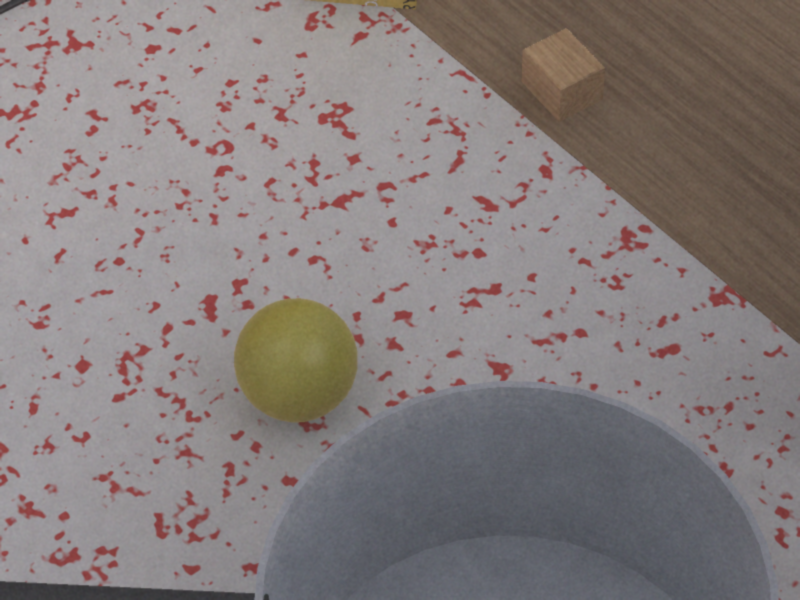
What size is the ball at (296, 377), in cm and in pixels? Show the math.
Physical size ≈ 5.6 cm
Opposite edges: (296, 298), (296, 421)
Size in the image = 421 − 298 = 123 px
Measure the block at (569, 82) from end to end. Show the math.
Physical size ≈ 4.2 cm
Opposite edges: (534, 44), (591, 105)
Size in the image = √((591 − 534)² + (105 − 44)²) = 83 px
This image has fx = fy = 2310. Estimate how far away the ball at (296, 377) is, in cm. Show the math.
Depth = focal length × physical size ÷ size in the image = 2310 × 5.6 ÷ 123 = 105.2 cm
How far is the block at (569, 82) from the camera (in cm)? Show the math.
Depth = focal length × physical size ÷ size in the image = 2310 × 4.2 ÷ 83 = 116.9 cm
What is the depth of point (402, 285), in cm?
111.5
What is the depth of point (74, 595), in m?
0.869
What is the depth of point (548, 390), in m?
0.937
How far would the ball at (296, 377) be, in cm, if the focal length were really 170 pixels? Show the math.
Depth = focal length × physical size ÷ size in the image = 170 × 5.6 ÷ 123 = 7.7 cm
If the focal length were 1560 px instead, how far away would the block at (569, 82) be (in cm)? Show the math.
Depth = focal length × physical size ÷ size in the image = 1560 × 4.2 ÷ 83 = 78.9 cm
